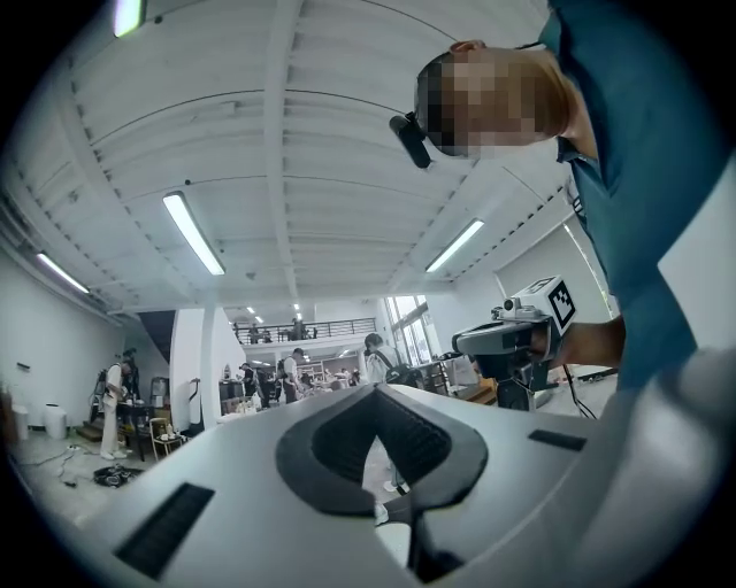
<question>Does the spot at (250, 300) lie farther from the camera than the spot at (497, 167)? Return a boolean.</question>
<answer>true</answer>
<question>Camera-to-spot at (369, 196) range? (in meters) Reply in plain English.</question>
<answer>The distance between the lens and the spot at (369, 196) is 1.67 m.</answer>
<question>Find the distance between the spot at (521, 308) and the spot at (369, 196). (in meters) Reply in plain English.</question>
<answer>The actual distance between the spot at (521, 308) and the spot at (369, 196) is close to 1.84 m.</answer>
